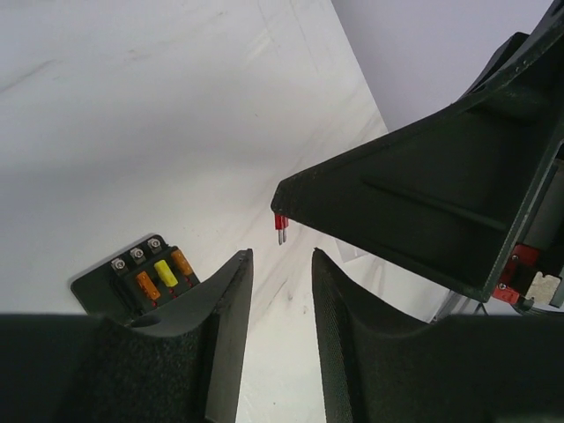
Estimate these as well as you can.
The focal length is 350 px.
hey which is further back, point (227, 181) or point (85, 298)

My answer is point (227, 181).

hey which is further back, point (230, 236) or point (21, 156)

My answer is point (230, 236).

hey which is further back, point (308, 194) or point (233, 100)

My answer is point (233, 100).

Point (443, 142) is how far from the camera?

Maybe 0.112 metres.

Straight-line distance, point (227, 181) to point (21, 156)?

Around 0.159 metres, point to point.

